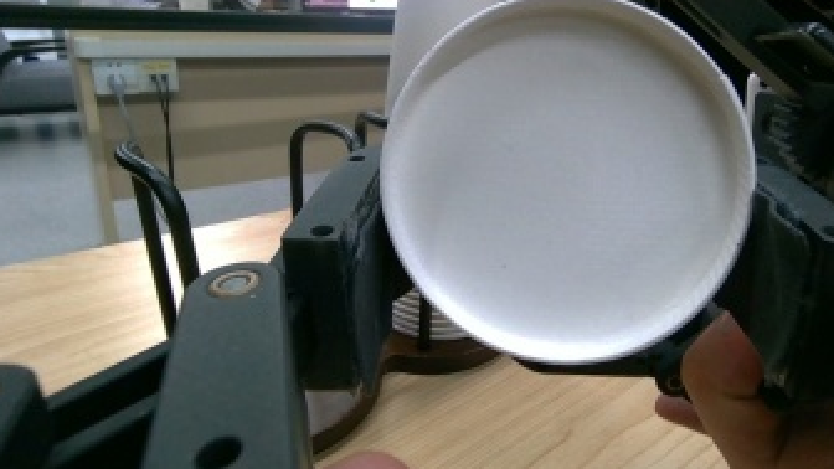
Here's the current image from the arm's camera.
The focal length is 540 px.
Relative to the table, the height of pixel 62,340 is 0 mm.
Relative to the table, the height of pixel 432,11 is 186 mm.
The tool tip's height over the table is 154 mm.
